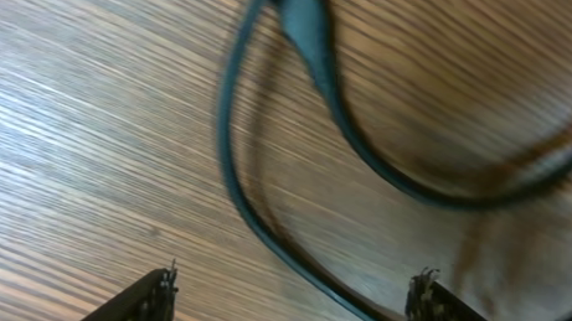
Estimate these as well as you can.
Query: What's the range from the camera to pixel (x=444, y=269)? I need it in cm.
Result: Estimated at 16.6 cm.
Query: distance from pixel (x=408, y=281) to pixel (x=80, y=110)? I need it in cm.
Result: Roughly 14.3 cm.
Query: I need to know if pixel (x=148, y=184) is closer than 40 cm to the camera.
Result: Yes
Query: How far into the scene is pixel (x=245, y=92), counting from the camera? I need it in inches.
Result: About 5.3 in from the camera.
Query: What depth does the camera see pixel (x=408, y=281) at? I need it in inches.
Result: Roughly 6.6 in from the viewpoint.
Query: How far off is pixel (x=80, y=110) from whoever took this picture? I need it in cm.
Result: Roughly 13.7 cm.
